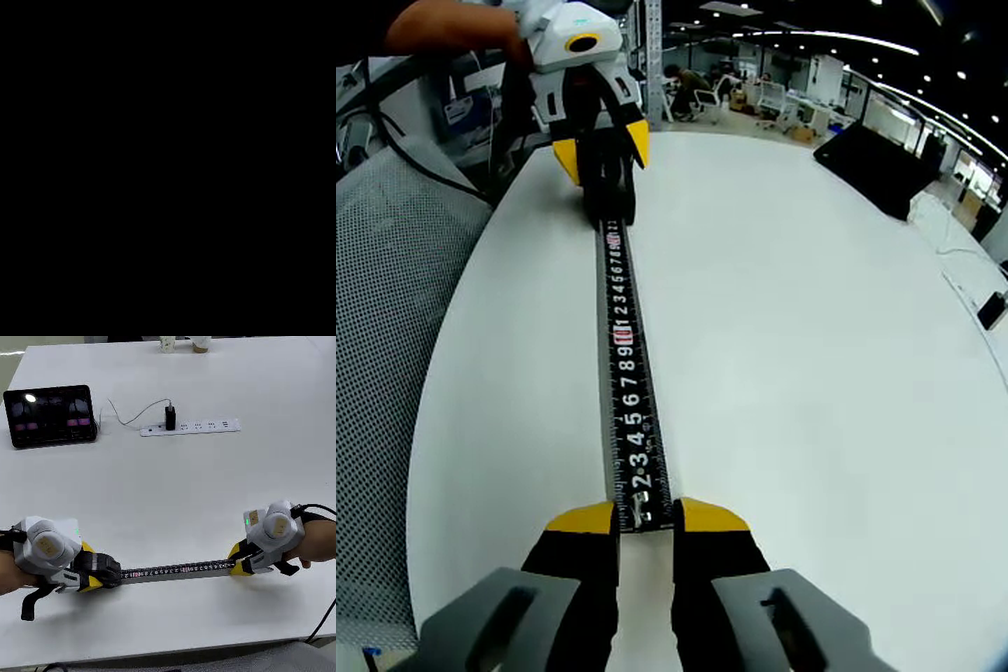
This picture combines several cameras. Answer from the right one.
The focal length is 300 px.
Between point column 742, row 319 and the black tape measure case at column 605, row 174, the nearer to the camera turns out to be point column 742, row 319.
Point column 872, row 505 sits 11 cm from the camera.
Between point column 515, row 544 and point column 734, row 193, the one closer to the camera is point column 515, row 544.
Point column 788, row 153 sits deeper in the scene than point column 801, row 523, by 30 cm.
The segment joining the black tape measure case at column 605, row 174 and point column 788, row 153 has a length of 36 cm.
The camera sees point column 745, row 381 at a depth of 15 cm.
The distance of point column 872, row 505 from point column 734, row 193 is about 29 cm.
